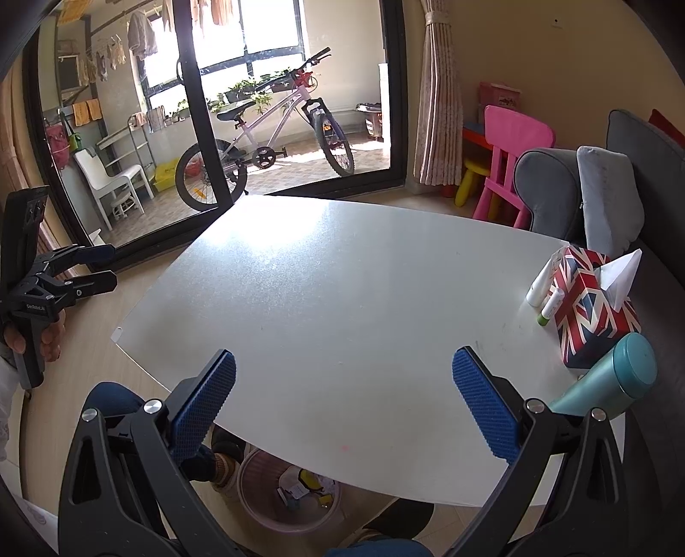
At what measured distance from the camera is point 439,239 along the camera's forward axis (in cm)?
48.9

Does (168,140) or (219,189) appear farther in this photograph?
(168,140)

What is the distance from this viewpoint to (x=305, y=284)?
0.432 meters

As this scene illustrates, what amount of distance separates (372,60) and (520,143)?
76.38 inches

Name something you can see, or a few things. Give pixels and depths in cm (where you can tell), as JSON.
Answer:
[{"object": "bicycle", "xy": [266, 137], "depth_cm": 148.1}, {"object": "teal bottle", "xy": [612, 379]}, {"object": "Union Jack tissue box", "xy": [593, 304]}]

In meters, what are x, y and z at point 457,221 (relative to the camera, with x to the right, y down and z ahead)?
(0.250, -0.122, 0.528)

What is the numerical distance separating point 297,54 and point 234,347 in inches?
122.14

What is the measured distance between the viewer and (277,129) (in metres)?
1.467

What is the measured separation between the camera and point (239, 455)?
54.6 cm

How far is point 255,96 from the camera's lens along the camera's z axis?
2098mm

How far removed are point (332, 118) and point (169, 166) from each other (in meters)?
2.019

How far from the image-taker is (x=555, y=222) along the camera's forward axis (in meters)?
0.504

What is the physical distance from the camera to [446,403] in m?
0.268

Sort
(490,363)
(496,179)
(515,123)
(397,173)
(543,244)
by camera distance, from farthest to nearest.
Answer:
(397,173) > (496,179) > (515,123) > (543,244) > (490,363)

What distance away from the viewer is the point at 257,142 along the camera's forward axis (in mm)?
1460

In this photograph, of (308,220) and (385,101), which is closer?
(308,220)

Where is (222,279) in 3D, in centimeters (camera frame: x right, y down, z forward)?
(-22.6, 0.4, 46.0)

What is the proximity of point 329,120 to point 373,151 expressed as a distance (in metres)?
0.783
